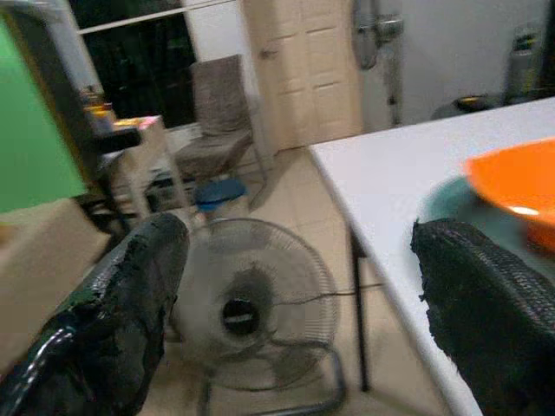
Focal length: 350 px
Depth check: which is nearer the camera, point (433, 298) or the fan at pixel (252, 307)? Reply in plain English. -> Out of point (433, 298) and the fan at pixel (252, 307), closest to the camera is point (433, 298).
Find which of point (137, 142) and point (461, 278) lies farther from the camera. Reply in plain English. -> Between point (461, 278) and point (137, 142), the one that lies farther from the camera is point (137, 142).
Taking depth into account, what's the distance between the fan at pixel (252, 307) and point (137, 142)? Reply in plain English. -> Taking depth into account, the fan at pixel (252, 307) and point (137, 142) are 549 mm apart.
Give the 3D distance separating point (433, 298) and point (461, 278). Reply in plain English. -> The 3D distance between point (433, 298) and point (461, 278) comes to 13 mm.
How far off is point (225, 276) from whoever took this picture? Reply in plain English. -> The distance from the camera to point (225, 276) is 821 mm.
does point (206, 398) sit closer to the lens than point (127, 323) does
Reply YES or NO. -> NO.
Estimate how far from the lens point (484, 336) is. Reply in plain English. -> The picture puts point (484, 336) at a depth of 71 mm.
